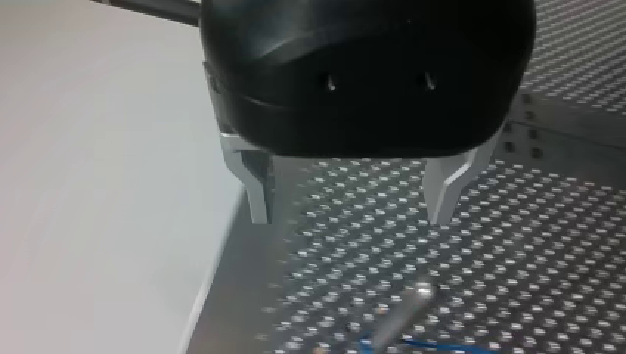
Please report the distance between the lens and the plain post seen at (402,317). In centimetres, please. Digits only.

20.4

Depth comparison between the spot at (146,267) and the spot at (96,117): which is farther?

spot at (96,117)

distance camera the spot at (455,224)
In centimetres, please. Digits only.

40.8

